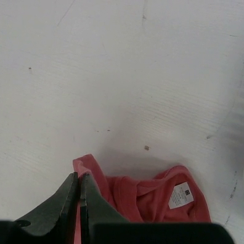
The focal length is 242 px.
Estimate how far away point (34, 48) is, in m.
0.354
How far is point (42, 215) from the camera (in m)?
0.084
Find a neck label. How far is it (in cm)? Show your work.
Position in the image: (180, 195)
Edges: (169, 199), (190, 191)
Span in pixels = √((190 − 169)² + (199 − 191)²) = 22 px
Actual span ≈ 2.8 cm
Distance = focal length × actual span / span in pixels = 242 × 2.8 / 22 = 30.8 cm
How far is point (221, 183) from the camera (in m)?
0.283
